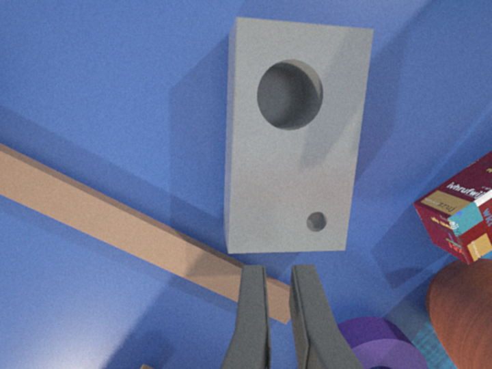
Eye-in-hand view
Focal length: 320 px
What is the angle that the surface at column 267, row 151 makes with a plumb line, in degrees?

90

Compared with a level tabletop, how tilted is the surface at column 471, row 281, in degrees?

76

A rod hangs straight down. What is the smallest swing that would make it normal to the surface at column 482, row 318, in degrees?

85

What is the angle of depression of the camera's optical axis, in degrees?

74

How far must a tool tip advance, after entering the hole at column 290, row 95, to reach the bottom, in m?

0.025

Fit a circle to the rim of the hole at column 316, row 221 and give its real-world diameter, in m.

0.009

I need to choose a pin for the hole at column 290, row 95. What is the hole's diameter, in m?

0.027

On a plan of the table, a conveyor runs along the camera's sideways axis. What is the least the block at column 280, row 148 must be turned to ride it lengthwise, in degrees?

87

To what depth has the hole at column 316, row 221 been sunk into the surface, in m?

0.004

